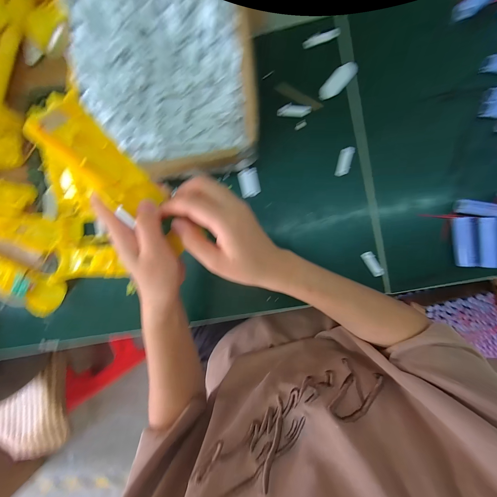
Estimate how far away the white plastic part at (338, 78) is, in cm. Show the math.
Edge pixels: (354, 62), (321, 100)
Physical size ≈ 6.9 cm
Size in the image = √((354 - 321)² + (100 - 62)²) = 50 px
Focal length ≈ 230 px
Distance = focal length × physical size / size in the image = 230 × 6.9 / 50 = 31.7 cm
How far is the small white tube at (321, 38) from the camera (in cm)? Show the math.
Edge pixels: (302, 45), (340, 31)
Physical size ≈ 5.6 cm
Size in the image = √((340 - 302)² + (45 - 31)²) = 40 px
Distance = focal length × physical size / size in the image = 230 × 5.6 / 40 = 32.2 cm
